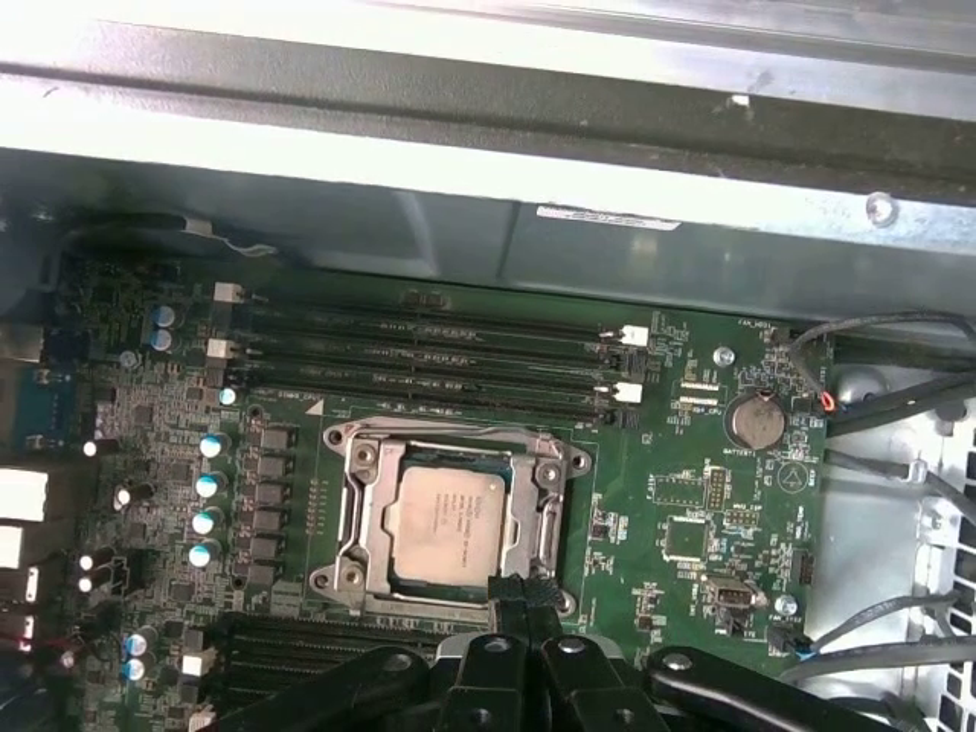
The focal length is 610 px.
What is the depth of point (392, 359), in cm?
23.5
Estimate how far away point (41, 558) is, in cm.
21.6
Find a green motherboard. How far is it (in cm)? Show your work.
Pixel: (679, 420)
Edges: (97, 495), (818, 481)
Size in the image = sqrt((818 - 97)^2 + (495 - 481)^2) = 721 px
Actual size ≈ 28.6 cm
Depth = focal length * actual size / size in the image = 610 * 28.6 / 721 = 24.2 cm
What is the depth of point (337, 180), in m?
0.086
